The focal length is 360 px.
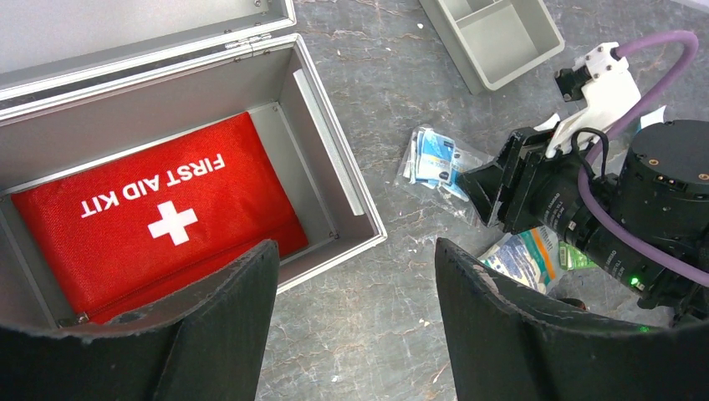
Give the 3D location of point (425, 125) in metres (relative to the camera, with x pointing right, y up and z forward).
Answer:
(0.075, 0.087, 0.412)

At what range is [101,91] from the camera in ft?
0.692

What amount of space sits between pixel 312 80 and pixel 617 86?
22.1cm

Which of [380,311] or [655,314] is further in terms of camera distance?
[655,314]

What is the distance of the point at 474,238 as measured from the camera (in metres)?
0.417

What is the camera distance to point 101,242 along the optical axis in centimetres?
28.1

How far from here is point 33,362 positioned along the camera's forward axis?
0.041 m

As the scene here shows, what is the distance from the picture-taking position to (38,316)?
27.1 cm

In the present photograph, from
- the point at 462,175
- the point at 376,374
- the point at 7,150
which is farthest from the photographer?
the point at 462,175

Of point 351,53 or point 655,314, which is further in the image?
point 655,314

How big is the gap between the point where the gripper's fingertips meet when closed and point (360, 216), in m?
0.123

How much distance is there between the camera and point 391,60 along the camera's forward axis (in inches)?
16.06

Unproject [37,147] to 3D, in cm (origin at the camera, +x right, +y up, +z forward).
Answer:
(-21.7, 3.6, 24.0)

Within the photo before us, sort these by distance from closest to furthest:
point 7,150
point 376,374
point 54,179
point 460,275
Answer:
point 460,275, point 7,150, point 54,179, point 376,374

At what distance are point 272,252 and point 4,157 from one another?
22.9 cm

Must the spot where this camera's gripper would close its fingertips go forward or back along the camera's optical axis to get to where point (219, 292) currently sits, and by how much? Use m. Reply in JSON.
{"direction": "back", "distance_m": 0.060}

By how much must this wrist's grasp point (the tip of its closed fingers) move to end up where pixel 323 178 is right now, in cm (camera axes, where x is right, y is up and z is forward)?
(-3.1, 3.9, 16.9)

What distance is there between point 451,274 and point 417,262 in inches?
10.87

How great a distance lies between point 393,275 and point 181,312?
317 millimetres

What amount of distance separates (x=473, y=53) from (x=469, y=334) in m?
0.422

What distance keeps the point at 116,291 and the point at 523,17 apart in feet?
1.789

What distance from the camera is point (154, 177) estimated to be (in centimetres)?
30.0

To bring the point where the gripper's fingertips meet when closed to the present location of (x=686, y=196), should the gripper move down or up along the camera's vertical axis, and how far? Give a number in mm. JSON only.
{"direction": "up", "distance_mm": 21}

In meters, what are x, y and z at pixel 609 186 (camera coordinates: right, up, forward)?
(0.185, 0.011, 0.266)

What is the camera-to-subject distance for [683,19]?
0.590 meters

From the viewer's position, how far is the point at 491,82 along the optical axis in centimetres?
44.8

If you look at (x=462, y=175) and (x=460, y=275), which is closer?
(x=460, y=275)
